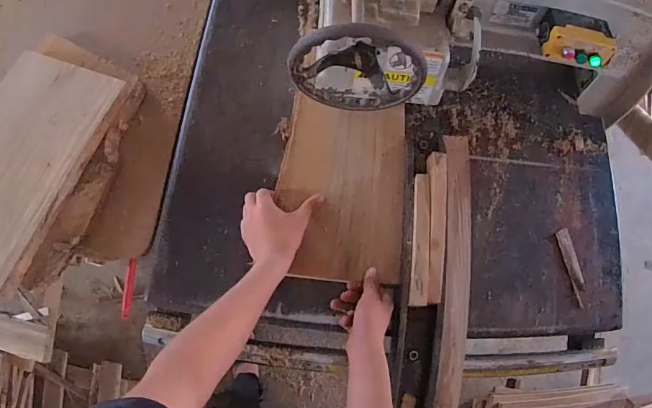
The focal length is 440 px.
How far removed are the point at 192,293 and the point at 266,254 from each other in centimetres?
18.0

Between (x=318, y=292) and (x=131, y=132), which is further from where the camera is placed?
(x=131, y=132)

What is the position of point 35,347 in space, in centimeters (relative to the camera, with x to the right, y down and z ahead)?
(-81.1, 45.0, 103.6)

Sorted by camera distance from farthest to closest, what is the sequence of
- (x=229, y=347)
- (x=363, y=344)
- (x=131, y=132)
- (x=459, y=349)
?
(x=131, y=132) → (x=459, y=349) → (x=363, y=344) → (x=229, y=347)

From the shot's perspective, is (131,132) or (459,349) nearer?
(459,349)

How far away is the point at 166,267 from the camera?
27.90 inches

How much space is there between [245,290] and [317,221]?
19.4 centimetres

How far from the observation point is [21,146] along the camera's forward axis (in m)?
0.695

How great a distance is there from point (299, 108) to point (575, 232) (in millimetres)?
590

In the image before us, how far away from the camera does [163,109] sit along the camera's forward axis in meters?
0.806

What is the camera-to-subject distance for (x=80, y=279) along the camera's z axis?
56.76 inches

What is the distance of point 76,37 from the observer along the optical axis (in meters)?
0.846

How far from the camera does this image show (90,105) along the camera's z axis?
74.2 centimetres

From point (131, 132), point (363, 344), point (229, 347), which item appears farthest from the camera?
point (131, 132)

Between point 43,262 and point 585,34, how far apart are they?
1074 mm

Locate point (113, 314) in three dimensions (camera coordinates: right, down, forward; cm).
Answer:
(-73.4, 41.4, 141.1)

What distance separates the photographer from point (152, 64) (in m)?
0.842

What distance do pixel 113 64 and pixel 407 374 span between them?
826mm

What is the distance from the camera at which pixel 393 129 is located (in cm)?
77.5

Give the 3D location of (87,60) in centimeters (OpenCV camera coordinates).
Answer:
(-50.2, -29.9, 80.5)

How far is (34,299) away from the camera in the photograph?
52.35 inches

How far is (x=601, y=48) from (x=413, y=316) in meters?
0.611

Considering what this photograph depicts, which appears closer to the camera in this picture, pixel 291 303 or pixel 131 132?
pixel 291 303
